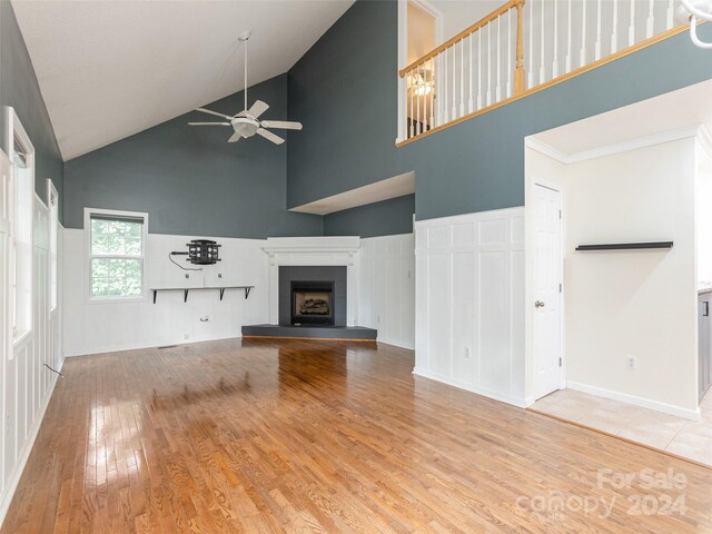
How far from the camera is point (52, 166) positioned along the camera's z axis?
4023 millimetres

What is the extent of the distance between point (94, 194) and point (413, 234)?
516 cm

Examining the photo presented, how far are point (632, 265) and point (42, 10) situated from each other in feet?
16.9

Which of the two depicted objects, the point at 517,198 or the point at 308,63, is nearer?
the point at 517,198

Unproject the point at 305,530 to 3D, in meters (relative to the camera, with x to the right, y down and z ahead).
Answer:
(-0.26, 1.34, 1.81)

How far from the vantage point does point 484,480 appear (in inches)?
88.4

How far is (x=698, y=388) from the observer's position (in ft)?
10.6

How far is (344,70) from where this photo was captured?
19.4 ft

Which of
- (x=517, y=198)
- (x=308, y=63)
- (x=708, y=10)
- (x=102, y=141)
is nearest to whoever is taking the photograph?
(x=708, y=10)

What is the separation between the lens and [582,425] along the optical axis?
3018mm

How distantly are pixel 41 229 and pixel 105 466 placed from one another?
225cm

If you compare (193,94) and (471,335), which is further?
(193,94)

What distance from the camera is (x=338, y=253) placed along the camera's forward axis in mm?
7184

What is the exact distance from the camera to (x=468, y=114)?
154 inches

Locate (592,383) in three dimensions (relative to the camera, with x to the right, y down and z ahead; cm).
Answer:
(254, 125, 380)

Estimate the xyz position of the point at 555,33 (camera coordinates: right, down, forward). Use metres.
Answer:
(1.77, -2.07, 3.14)

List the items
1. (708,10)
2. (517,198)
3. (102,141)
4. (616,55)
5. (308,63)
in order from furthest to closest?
(308,63) → (102,141) → (517,198) → (616,55) → (708,10)

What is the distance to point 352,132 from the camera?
5684 millimetres

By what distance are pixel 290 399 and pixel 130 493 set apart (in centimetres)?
167

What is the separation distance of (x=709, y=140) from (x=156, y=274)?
7.40 metres

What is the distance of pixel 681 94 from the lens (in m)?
2.56

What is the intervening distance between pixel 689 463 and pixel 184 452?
3536 mm
